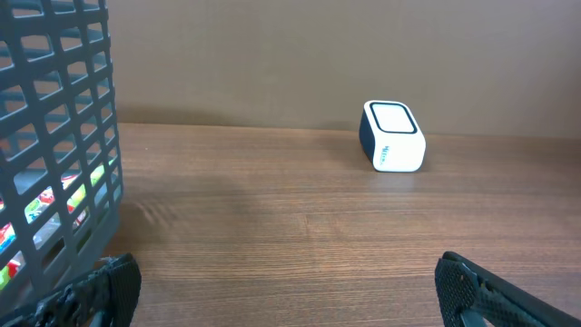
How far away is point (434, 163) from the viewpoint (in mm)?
548

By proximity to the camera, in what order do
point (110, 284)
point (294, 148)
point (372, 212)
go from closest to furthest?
point (110, 284), point (372, 212), point (294, 148)

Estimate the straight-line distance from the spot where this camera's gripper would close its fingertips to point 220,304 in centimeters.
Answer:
21.0

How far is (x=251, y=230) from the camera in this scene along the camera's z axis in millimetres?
359

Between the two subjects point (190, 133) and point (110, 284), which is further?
point (190, 133)

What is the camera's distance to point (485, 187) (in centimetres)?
48.8

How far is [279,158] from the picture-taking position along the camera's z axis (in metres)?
0.519

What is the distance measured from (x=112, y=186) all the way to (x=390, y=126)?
0.416m

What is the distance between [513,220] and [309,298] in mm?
331

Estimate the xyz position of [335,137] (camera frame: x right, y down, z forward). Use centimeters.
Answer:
(9.1, -5.5, 61.4)

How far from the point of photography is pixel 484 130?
2.257 ft

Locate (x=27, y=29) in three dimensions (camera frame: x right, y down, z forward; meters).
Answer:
(-0.148, -0.075, 0.164)

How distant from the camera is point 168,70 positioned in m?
0.560

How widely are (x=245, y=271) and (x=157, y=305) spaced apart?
86 mm

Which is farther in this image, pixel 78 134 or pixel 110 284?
pixel 78 134

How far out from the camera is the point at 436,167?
0.534 metres

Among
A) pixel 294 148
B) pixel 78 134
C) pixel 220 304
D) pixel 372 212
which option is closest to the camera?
pixel 78 134

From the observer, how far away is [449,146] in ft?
2.033

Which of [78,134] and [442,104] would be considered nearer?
[78,134]

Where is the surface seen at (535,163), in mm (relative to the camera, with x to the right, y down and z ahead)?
(489, 0, 584)

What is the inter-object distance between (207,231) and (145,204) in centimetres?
9.9

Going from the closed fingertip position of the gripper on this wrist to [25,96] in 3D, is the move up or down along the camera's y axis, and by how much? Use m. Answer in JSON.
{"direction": "up", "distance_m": 0.072}

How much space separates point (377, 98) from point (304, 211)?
346mm

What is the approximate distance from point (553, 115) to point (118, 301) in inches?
35.66

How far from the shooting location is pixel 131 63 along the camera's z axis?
21.54 inches

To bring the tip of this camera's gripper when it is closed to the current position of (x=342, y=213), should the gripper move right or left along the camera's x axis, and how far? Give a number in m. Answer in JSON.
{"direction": "right", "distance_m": 0.071}

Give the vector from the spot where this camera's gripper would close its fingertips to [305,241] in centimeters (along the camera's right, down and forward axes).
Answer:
(1.8, 5.8, 25.4)
